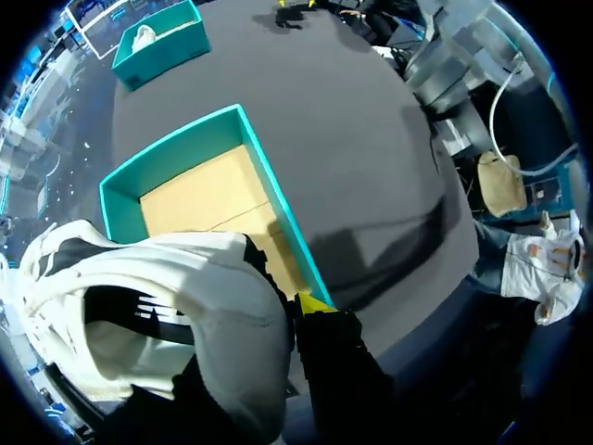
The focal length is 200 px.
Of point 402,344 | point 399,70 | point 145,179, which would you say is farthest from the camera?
point 402,344

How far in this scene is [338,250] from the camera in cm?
41.2

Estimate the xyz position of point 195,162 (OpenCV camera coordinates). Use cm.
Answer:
(-20.2, -12.7, 37.4)

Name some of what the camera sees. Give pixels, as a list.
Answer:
- shoe (168, 307)

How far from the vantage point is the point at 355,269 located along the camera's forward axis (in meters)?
0.413

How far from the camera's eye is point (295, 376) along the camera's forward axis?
0.376m

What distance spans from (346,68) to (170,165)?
57.8cm

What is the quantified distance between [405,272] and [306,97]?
515mm

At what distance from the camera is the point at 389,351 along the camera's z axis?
110.6 centimetres

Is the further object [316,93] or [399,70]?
[399,70]

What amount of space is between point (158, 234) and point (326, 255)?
37.1 centimetres

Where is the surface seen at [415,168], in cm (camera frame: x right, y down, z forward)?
(35.1, -15.0, 45.4)

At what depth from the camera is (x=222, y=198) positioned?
387mm

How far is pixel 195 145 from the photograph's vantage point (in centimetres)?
31.3

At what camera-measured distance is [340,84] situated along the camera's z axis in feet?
1.481

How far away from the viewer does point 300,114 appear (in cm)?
42.8

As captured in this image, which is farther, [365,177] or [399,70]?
[399,70]

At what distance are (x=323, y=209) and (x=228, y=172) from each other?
21.8 centimetres
